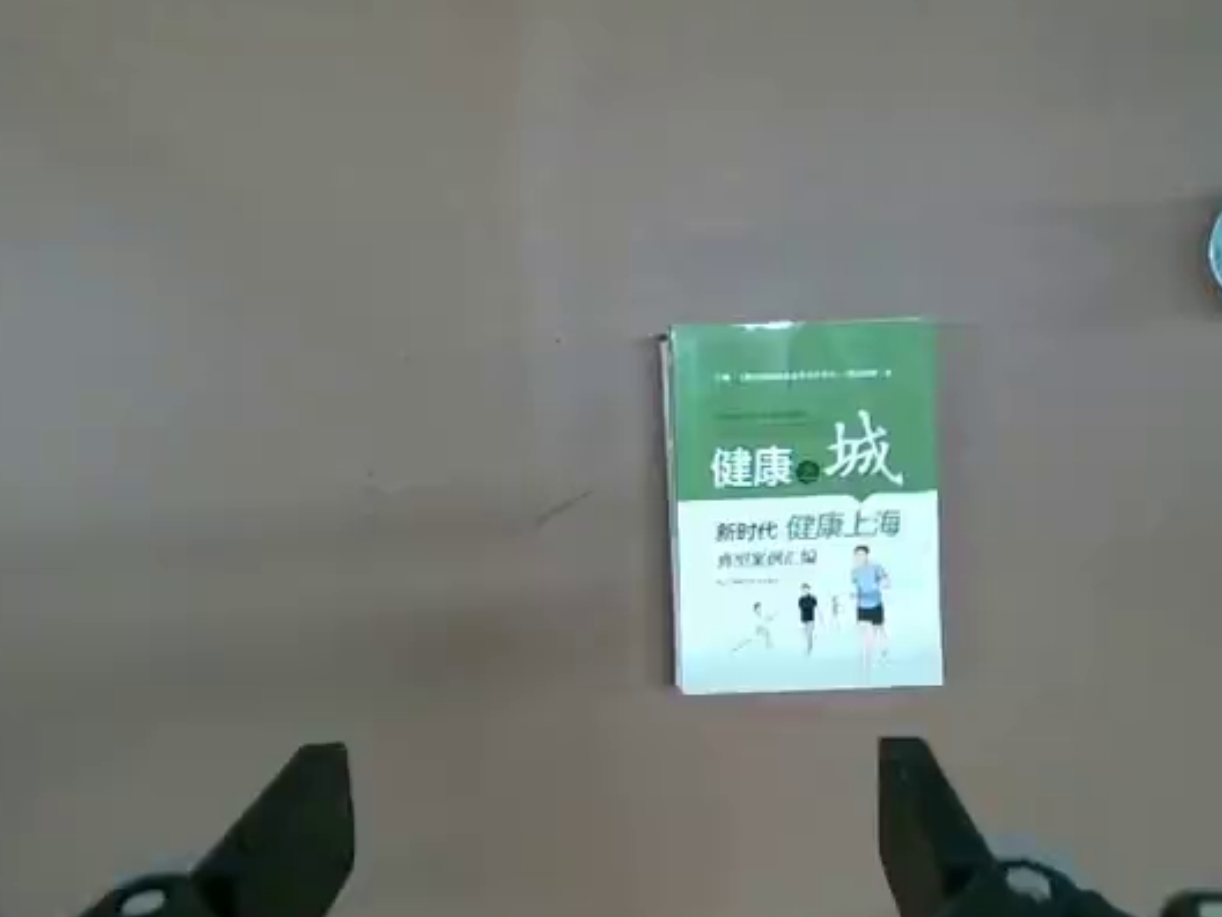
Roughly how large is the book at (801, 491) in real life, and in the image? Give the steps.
True span ≈ 23.7 cm
Edge pixels: (798, 322), (806, 688)
Span in the image = sqrt((806 - 798)^2 + (688 - 322)^2) = 366 px
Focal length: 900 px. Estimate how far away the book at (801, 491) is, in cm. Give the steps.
Distance from the camera = focal length * true span / span in the image = 900 * 23.7 / 366 = 58.3 cm
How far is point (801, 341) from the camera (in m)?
0.58
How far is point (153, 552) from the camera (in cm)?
60.0
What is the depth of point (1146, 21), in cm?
63.1
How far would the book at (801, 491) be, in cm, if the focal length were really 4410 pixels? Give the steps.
Distance from the camera = focal length * true span / span in the image = 4410 * 23.7 / 366 = 285.6 cm
